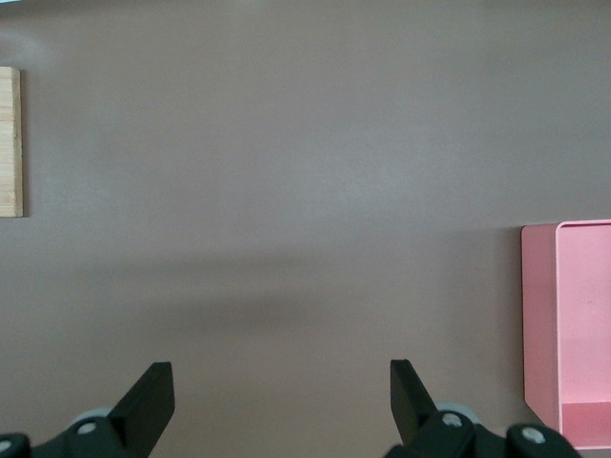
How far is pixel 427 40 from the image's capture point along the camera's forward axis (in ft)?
1.917

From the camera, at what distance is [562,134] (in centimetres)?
58.9

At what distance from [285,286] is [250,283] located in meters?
0.058

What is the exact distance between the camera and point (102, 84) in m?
0.595

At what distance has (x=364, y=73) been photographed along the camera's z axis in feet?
1.931

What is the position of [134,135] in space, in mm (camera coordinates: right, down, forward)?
(-283, -156, 598)

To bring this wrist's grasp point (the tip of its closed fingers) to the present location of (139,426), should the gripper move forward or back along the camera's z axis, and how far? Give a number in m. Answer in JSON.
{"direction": "back", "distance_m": 0.043}

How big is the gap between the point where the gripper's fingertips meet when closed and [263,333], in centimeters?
46.5

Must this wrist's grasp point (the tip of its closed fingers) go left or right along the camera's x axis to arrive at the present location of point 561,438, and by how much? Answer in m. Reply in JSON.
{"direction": "right", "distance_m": 0.076}

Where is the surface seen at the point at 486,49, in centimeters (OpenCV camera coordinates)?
(28.5, -29.0, 58.4)

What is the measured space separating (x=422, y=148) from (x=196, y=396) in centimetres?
55.6

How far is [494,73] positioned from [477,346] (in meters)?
0.444

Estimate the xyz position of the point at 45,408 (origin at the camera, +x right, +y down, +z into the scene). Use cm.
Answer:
(-44.6, 30.4, 62.3)

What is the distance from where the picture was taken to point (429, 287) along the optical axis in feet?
1.982

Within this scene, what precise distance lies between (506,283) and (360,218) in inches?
10.38

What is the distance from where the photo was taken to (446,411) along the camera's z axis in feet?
0.364

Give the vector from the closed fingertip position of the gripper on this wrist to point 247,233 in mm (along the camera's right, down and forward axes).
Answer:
(-87, -55, 440)

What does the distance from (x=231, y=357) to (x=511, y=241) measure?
498mm

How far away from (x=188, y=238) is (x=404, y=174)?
1.201 ft

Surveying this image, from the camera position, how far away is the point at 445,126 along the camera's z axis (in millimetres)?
591

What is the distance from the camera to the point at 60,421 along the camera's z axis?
24.55 inches

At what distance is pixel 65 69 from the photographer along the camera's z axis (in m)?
0.594
